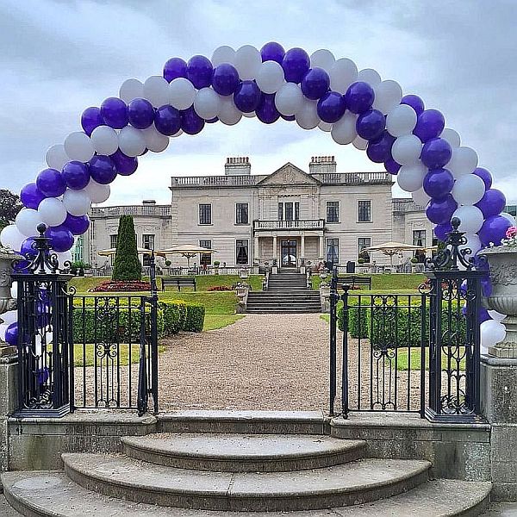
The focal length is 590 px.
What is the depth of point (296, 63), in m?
6.234
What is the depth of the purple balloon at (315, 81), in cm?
615.6
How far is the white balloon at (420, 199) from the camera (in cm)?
645.3
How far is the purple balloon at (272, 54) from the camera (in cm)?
629.3
